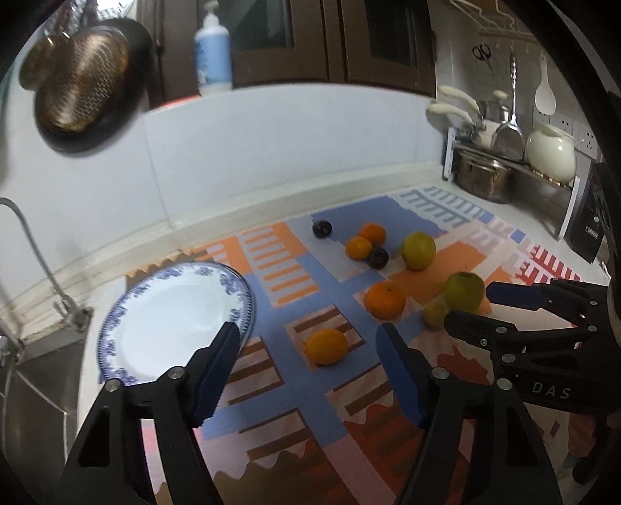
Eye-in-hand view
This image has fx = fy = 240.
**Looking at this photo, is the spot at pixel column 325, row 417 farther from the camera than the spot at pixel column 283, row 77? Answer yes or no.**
No

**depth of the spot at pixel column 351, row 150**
17.7 in

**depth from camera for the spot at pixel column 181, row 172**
12.8 in

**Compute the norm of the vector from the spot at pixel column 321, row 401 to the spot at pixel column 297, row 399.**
0.8 in

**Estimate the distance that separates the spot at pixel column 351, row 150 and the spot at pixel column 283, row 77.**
8.3 in

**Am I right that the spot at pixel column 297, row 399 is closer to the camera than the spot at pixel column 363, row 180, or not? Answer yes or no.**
Yes

